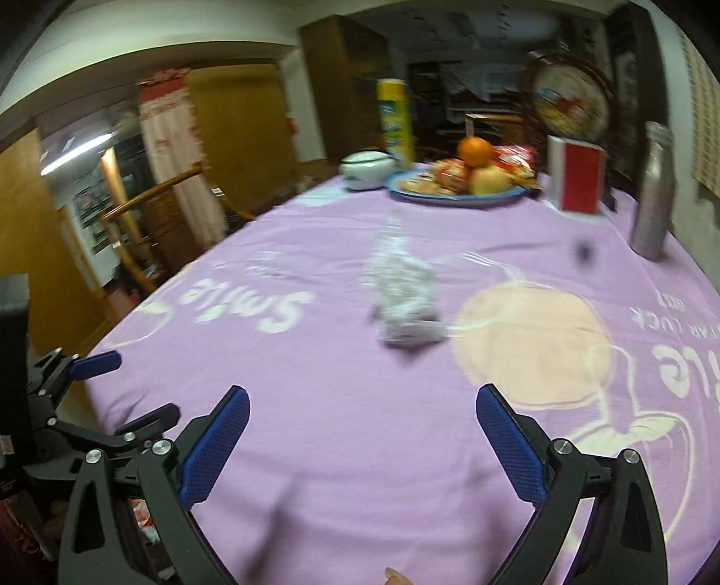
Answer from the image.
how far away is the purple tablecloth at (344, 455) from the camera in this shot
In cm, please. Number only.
15.8
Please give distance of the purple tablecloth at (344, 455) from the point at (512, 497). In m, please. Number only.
0.108
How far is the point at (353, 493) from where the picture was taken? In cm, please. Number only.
13.4
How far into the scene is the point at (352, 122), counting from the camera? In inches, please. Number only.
83.6
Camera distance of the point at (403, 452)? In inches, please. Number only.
6.0
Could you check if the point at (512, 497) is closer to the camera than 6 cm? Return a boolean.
False
